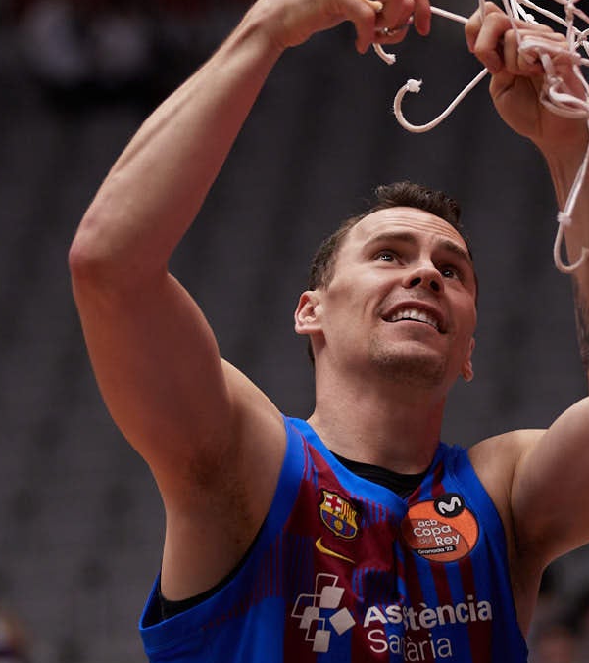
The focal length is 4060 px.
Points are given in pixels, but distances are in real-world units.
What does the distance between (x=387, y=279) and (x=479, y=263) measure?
56.0 feet

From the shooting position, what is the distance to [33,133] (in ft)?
90.9

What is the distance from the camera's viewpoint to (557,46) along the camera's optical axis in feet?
23.2

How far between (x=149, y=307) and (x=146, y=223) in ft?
0.54

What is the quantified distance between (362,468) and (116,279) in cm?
102

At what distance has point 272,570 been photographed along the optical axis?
6.69 meters

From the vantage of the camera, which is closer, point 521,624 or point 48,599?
point 521,624

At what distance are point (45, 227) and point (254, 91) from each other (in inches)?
780

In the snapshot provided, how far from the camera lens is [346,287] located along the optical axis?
7214 mm

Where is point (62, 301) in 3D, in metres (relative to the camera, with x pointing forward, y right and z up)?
(24.99, -1.43, 0.19)

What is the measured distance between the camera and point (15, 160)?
27.3 metres

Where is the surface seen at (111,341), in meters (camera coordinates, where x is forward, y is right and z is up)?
(6.32, -0.28, -0.02)

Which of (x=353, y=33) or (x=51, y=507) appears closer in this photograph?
(x=51, y=507)

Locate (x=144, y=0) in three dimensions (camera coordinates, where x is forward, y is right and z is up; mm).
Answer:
(27537, -1017, 2245)

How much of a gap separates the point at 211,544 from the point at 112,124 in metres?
20.9

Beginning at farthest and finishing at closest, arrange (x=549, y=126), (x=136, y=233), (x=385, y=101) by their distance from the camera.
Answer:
(x=385, y=101) → (x=549, y=126) → (x=136, y=233)

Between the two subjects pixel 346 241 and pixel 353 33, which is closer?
pixel 346 241

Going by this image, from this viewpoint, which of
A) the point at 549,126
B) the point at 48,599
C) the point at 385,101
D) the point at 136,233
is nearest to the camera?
the point at 136,233

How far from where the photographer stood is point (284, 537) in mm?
6728

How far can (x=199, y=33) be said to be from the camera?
27986 mm

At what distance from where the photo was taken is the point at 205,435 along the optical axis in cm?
651

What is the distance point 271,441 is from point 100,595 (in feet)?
46.0

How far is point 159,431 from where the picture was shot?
6.42m
